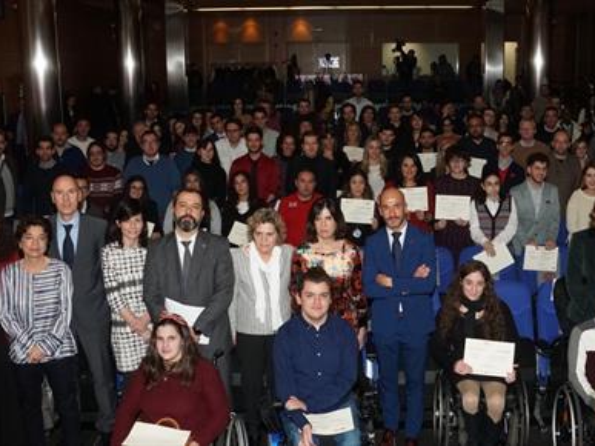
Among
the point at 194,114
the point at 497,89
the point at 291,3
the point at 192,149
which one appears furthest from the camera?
the point at 291,3

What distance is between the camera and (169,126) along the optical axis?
46.2 ft

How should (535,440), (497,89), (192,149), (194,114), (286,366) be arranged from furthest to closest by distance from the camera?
(497,89) → (194,114) → (192,149) → (535,440) → (286,366)

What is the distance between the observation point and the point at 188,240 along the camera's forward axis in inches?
222

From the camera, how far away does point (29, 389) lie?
18.5ft

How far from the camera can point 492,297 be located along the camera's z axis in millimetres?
5581

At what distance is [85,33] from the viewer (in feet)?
73.0

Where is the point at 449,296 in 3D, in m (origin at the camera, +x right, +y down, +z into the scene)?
(1.02, 0.49, 5.65)

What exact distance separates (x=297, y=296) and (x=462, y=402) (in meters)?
1.29

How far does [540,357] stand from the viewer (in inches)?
250

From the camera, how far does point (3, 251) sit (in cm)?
550

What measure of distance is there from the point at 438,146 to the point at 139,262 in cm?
572

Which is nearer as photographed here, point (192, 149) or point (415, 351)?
point (415, 351)

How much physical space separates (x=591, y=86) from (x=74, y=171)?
16.9 meters

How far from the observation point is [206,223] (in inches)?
269

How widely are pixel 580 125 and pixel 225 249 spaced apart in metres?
9.86

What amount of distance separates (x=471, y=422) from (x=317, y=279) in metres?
1.46

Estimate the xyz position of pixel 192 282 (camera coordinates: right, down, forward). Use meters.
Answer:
(-0.68, 0.39, 5.60)

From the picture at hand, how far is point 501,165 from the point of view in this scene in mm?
8740

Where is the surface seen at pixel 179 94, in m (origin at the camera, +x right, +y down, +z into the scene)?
(-3.17, -3.45, 23.04)

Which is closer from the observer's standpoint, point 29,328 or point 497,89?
point 29,328

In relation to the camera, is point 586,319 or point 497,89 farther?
point 497,89

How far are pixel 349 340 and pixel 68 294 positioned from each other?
6.03ft
